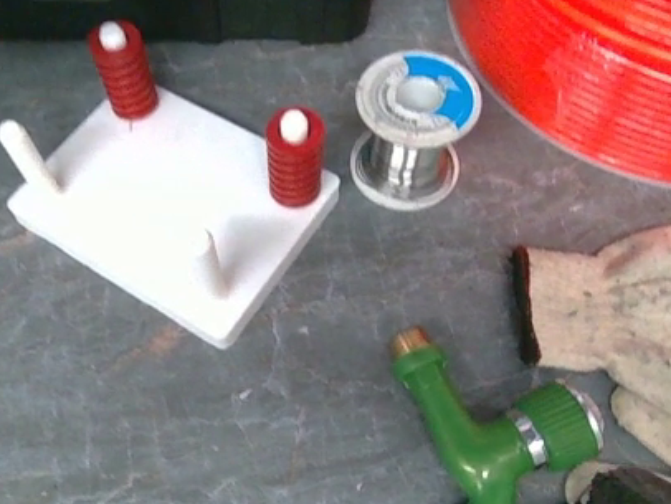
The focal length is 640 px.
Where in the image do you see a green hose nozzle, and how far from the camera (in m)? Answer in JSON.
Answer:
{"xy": [483, 450], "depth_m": 0.294}

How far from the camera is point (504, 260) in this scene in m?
0.372

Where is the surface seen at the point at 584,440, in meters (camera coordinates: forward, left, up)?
(0.290, -0.109, -0.083)

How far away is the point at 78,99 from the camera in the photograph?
16.33 inches

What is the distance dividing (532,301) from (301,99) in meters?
0.192

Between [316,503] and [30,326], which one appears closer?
[316,503]

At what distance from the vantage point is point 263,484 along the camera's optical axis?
30.4 cm

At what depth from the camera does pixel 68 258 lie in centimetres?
35.9

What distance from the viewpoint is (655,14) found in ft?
1.053

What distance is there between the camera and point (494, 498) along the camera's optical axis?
287 mm

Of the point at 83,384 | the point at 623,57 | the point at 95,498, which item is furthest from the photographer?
the point at 623,57

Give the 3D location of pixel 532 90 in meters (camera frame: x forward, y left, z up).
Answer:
(0.395, -0.114, 0.094)

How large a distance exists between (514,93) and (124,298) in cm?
26.3

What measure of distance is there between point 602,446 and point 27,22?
0.431m

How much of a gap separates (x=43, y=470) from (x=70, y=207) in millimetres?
146

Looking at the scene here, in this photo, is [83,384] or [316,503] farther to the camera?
[83,384]

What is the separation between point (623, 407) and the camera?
329mm

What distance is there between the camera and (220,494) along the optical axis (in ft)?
0.985
